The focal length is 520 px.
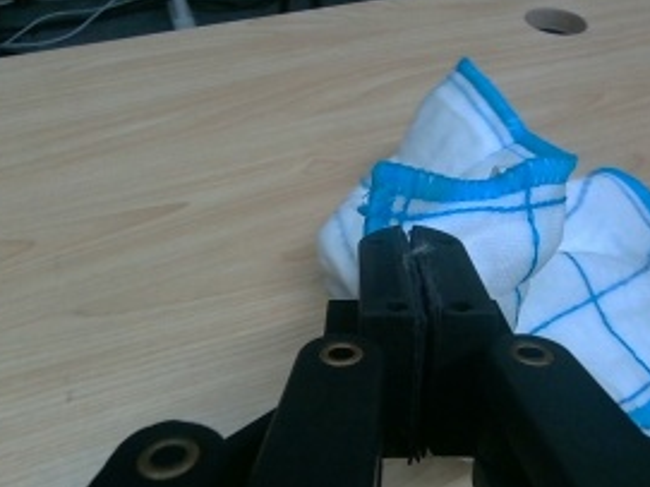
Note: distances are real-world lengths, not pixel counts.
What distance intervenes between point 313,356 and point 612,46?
1.356 ft

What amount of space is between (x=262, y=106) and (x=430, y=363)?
278 millimetres

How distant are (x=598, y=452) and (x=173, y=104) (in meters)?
0.328

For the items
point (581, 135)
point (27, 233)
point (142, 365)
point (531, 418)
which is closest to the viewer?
point (531, 418)

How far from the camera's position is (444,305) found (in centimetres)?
8.0

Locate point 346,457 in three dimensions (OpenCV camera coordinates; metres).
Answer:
(0.002, 0.023, 0.054)

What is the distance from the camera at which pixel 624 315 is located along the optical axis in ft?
0.648

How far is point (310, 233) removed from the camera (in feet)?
0.839

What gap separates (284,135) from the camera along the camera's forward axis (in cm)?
31.1

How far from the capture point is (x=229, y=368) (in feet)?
0.677

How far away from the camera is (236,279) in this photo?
0.237 meters

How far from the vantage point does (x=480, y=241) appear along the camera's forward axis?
0.169 m

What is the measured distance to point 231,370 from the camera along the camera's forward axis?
0.675 ft

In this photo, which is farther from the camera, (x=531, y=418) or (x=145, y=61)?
(x=145, y=61)

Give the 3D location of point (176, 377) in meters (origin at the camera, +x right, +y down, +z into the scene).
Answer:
(-0.057, 0.052, 0.204)

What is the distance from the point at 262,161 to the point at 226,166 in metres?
0.020

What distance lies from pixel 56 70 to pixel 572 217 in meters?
0.341

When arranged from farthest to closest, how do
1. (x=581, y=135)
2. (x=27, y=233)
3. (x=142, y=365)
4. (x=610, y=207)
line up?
(x=581, y=135), (x=27, y=233), (x=610, y=207), (x=142, y=365)

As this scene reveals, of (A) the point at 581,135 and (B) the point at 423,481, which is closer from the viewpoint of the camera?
(B) the point at 423,481

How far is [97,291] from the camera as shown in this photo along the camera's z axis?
234mm

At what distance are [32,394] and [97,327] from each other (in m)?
0.034

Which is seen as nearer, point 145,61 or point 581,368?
point 581,368

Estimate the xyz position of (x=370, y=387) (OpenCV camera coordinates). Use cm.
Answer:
(0.6, 1.8, 6.6)
